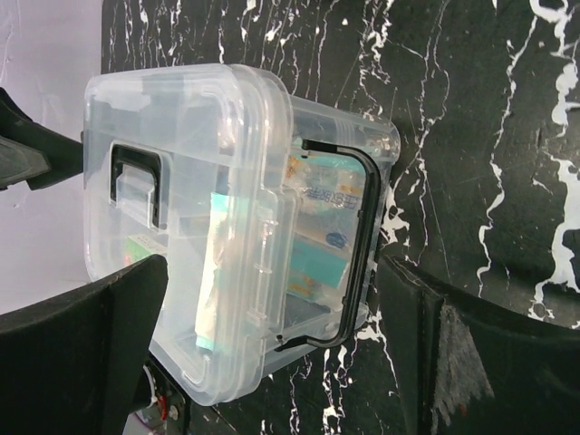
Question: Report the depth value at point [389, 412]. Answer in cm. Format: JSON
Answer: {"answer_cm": 25.5}

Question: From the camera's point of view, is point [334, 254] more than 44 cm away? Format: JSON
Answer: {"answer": false}

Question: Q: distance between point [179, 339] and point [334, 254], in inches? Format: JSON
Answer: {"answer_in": 4.2}

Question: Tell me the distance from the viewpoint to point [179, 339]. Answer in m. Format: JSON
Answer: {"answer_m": 0.198}

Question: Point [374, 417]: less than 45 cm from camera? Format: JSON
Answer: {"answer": true}

